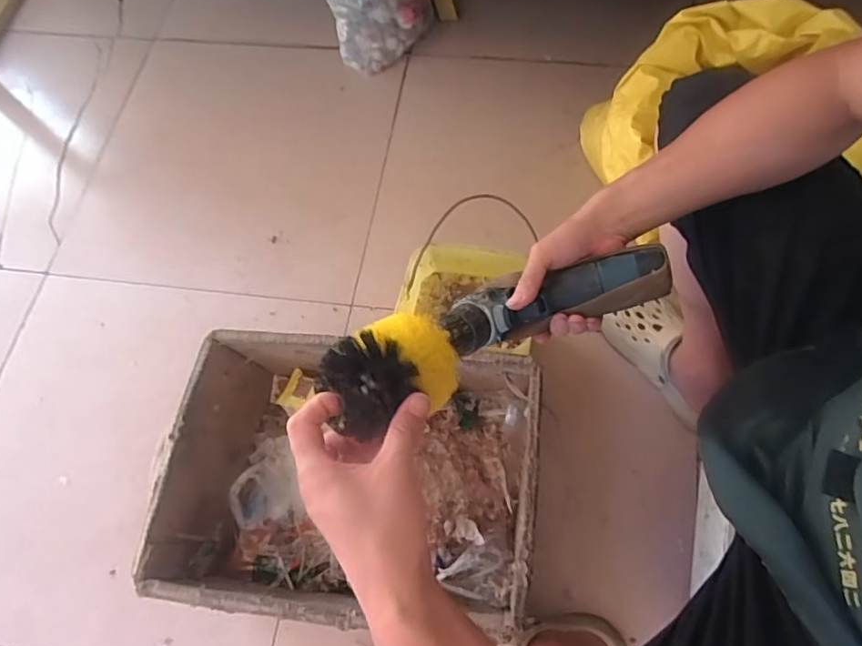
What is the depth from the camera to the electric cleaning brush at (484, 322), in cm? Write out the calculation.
Opposite edges: (336, 415), (665, 248)
Physical span across the line of sight ≈ 31.6 cm
Apparent span = √((665 - 336)² + (415 - 248)²) = 369 px
Focal length ≈ 530 px
Distance = focal length · physical span / apparent span = 530 · 31.6 / 369 = 45.4 cm
